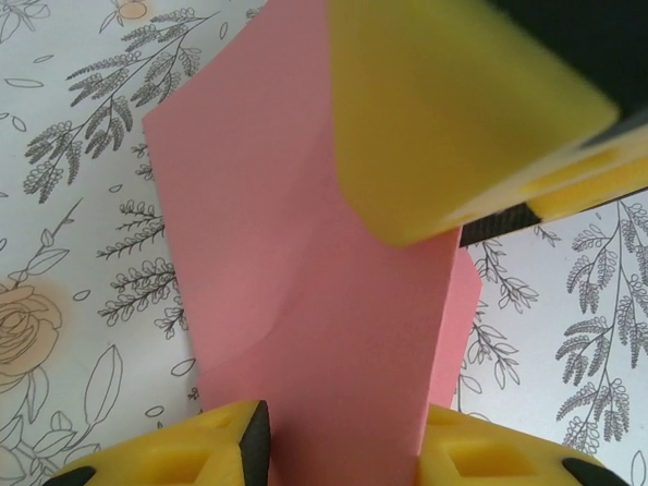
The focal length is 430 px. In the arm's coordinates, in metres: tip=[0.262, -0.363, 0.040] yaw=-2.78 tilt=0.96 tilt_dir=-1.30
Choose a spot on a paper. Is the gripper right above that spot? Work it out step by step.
Paper: pixel (324, 322)
Going straight down, the gripper lands at: (327, 417)
Offset right in the picture ≈ -0.002 m
Offset up in the picture ≈ 0.021 m
Picture right, in the arm's axes = (cos(yaw), sin(yaw)) = (cos(-2.78), sin(-2.78)) = (-0.935, -0.354)
Picture up, in the arm's axes = (-sin(yaw), cos(yaw)) = (0.354, -0.935)
Move = offset right × picture right + offset up × picture up = -0.002 × (-0.935, -0.354) + 0.021 × (0.354, -0.935) = (0.009, -0.019) m
New position = tip + move = (0.262, -0.363) + (0.009, -0.019) = (0.271, -0.382) m
Length of the move = √(0.009² + (-0.019)²) = 0.021 m
Lined up (within 0.02 m)? 0.021 ≥ 0.02, so no
